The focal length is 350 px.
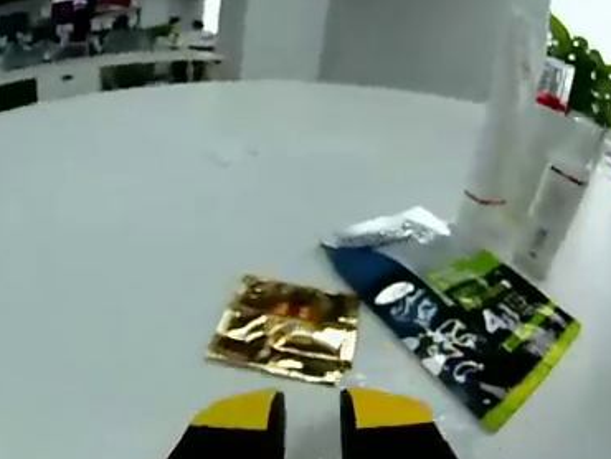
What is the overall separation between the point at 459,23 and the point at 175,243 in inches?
108.46

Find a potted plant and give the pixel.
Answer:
[593,78]

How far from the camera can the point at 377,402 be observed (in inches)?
3.47

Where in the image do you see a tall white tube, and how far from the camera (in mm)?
[497, 144], 224 mm

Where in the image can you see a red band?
(568, 177)

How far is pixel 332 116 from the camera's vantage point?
1.886 feet

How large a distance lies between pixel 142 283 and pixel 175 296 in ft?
0.075

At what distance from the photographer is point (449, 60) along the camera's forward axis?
227.7 cm

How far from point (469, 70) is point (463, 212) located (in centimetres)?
248.3

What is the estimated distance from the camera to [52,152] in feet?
1.075

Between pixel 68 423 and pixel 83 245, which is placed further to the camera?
pixel 83 245

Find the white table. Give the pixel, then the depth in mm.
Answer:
[56,276], 166 mm

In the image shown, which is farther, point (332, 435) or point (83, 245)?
point (83, 245)

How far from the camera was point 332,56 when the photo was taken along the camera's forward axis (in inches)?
126.78

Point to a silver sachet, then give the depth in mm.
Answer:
(395, 227), 249 mm

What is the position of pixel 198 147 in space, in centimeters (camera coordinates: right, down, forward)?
(-11.6, -8.9, 36.4)

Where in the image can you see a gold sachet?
(288, 327)

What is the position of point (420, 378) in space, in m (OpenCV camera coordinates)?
(0.051, 0.067, 0.141)

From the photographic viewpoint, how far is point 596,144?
6.68 inches

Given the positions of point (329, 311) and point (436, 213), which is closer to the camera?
point (329, 311)

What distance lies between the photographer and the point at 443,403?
129mm

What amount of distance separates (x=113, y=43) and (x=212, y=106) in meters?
3.345

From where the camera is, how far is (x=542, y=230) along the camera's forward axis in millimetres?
205
